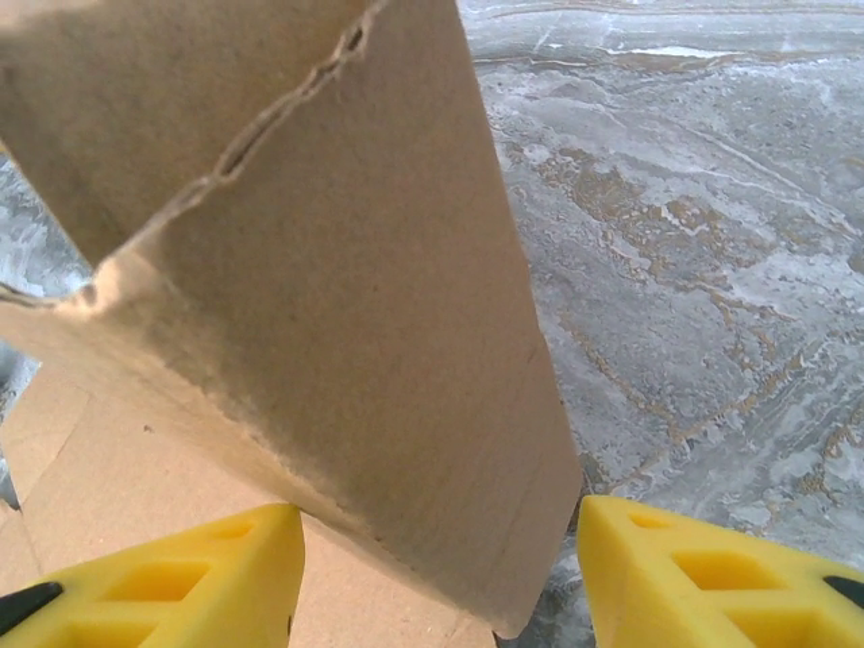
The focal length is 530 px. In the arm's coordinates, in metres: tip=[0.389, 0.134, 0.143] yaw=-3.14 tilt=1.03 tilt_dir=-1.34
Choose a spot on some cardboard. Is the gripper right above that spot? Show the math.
Cardboard: pixel (272, 174)
Spot straight below the gripper: (439, 524)
Gap right in the image ≈ 0.008 m, after correcting for the viewing angle (in raw pixels, the point is left of the landing spot)
Gap up in the image ≈ 0.020 m
Image right, in the arm's axes = (cos(yaw), sin(yaw)) = (cos(-3.14), sin(-3.14)) = (-1.000, -0.002)
Image up, in the arm's axes = (-sin(yaw), cos(yaw)) = (0.002, -1.000)
Move = gap right × image right + gap up × image up = 0.008 × (-1.000, -0.002) + 0.020 × (0.002, -1.000) = (-0.008, -0.020) m
Goal = tip + move = (0.389, 0.134) + (-0.008, -0.020) = (0.381, 0.114) m
Length of the move = √((-0.008)² + (-0.020)²) = 0.022 m
Lined up (within 0.02 m)? 0.022 ≥ 0.02, so no
